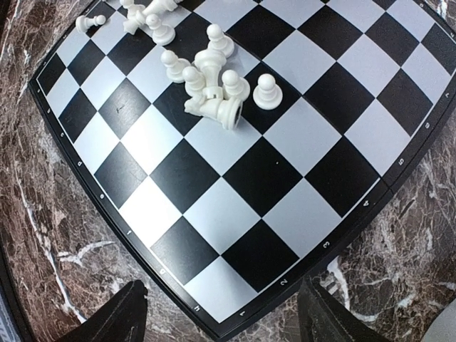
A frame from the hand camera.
The arm's lateral step to align the jaws with the small cream pawn at (174, 64) is 2.9 centimetres to the left.
In the gripper's camera frame, the direction toward the small cream pawn at (174, 64) is up.
The alignment correction needed for the board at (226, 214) in the gripper frame is 0.3 centimetres to the right and 0.7 centimetres up.
